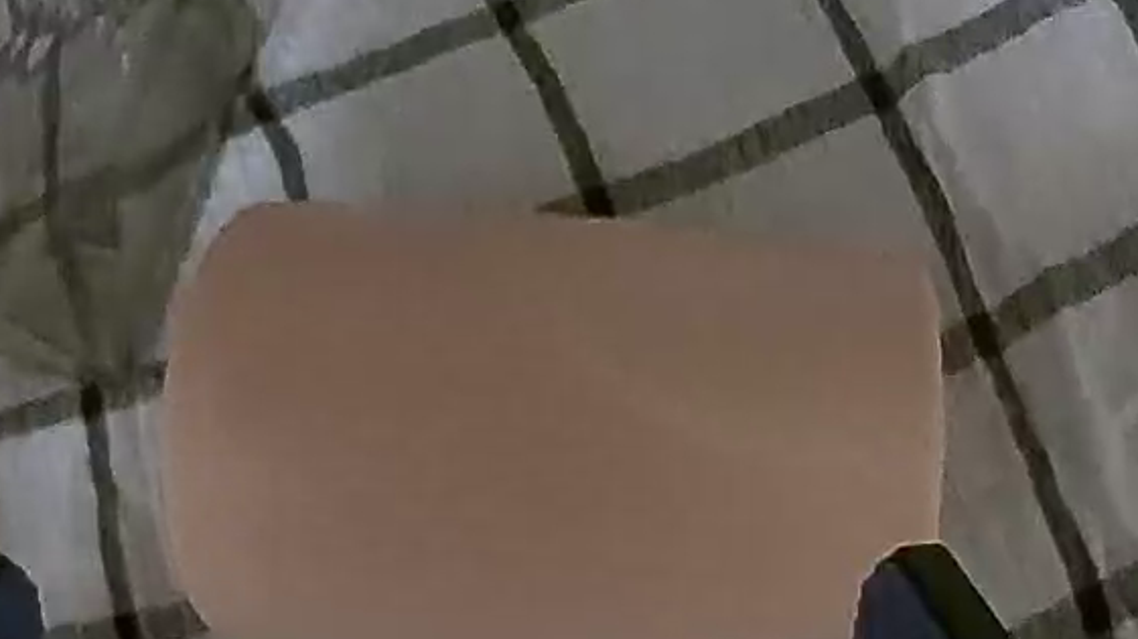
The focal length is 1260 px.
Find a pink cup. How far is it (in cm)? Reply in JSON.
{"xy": [552, 431], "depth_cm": 16.3}
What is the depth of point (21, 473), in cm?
26.3
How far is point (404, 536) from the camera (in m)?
0.17
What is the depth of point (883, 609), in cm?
10.3
